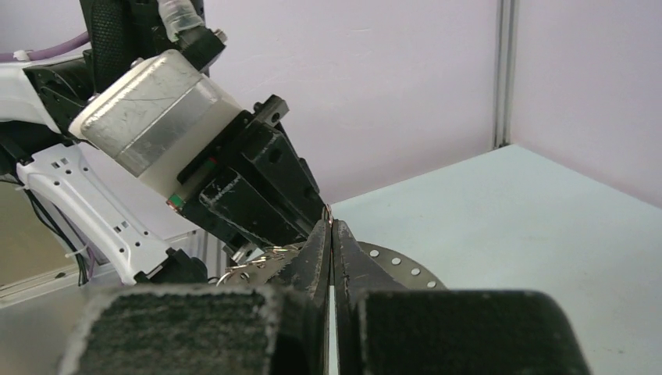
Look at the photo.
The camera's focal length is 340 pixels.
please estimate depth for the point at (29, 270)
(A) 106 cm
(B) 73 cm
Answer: B
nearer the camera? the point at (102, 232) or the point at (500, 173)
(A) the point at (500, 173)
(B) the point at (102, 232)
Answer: B
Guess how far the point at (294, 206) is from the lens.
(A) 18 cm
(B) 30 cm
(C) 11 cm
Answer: A
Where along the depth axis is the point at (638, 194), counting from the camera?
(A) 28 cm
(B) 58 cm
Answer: B
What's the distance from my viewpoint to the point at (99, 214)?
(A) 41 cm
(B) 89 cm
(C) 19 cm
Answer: A
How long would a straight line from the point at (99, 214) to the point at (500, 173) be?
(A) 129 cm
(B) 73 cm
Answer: B
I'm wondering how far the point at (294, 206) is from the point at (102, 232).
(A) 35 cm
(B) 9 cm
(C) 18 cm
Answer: A
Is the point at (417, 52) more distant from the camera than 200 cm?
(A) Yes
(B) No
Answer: B
